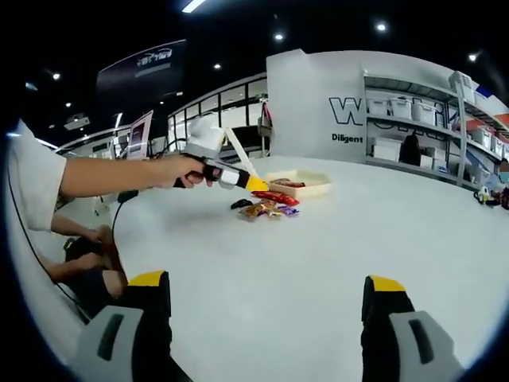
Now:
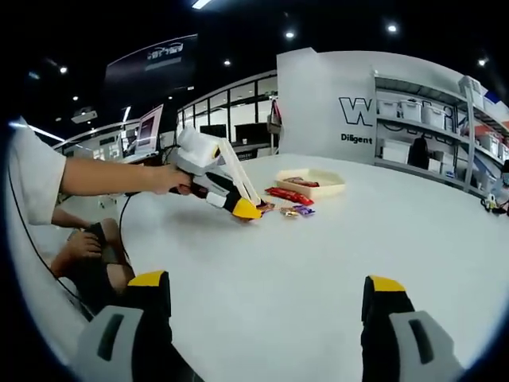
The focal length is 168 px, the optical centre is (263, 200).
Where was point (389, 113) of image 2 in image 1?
[379, 111]
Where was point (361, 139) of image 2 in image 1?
[352, 139]
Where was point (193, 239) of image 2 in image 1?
[180, 241]
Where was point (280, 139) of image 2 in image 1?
[271, 142]
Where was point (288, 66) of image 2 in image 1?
[277, 68]
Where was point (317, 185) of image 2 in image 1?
[303, 185]
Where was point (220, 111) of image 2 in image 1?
[211, 114]
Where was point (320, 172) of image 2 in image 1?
[308, 172]
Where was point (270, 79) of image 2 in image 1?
[260, 82]
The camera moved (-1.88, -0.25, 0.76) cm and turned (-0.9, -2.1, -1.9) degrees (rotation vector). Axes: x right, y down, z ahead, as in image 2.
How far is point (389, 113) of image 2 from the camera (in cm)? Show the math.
Match in image 1: (379, 111)
Lens distortion: too large to triangulate
Depth by eye: about 141.2 cm
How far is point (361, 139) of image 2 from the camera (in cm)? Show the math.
Match in image 1: (352, 139)
Lens distortion: too large to triangulate
Depth by eye: about 218.4 cm
